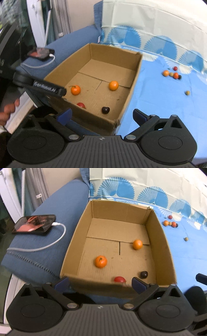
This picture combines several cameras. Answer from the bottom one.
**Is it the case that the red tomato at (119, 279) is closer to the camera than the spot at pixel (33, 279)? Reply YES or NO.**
NO

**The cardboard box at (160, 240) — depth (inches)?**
approximately 11.5 inches

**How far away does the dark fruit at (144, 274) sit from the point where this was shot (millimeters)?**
approximately 280 millimeters

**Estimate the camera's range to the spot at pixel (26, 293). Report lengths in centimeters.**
approximately 6.8 centimeters

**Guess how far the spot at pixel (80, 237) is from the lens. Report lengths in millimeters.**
approximately 313 millimeters

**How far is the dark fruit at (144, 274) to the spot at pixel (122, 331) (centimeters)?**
approximately 27.3 centimeters

